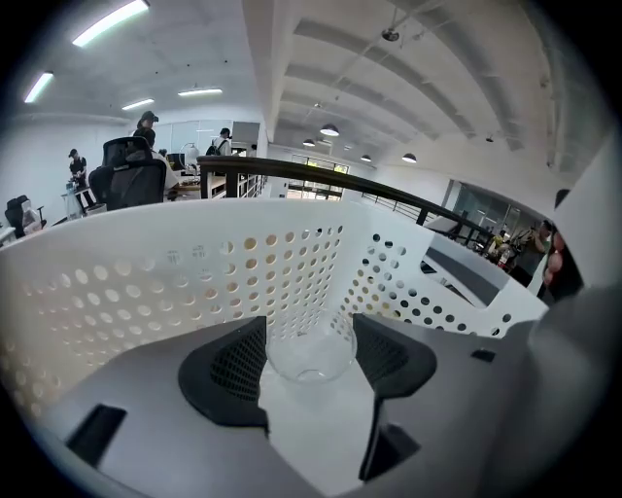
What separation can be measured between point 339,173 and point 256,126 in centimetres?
489.2

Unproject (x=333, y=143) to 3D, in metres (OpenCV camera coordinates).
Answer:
(1.140, -4.790, 6.092)

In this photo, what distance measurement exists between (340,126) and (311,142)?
1.48 metres

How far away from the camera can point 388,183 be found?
651.8 centimetres

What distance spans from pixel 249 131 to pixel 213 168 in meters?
4.85

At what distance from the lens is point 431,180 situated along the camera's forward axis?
14.618ft

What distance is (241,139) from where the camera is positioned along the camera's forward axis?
3929 millimetres

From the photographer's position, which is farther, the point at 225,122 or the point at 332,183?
the point at 225,122

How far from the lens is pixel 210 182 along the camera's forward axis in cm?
63.6

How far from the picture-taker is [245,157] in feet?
2.02

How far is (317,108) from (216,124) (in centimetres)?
353.8

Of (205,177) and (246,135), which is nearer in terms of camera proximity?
(205,177)

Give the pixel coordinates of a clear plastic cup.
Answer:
[309, 355]

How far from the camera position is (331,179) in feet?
2.55

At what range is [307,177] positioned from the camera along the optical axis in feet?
2.43

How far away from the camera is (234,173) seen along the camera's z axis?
625 millimetres

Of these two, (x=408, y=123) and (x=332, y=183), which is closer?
(x=332, y=183)

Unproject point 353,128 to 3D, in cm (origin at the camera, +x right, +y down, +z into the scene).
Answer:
(189.9, -505.6, 528.6)
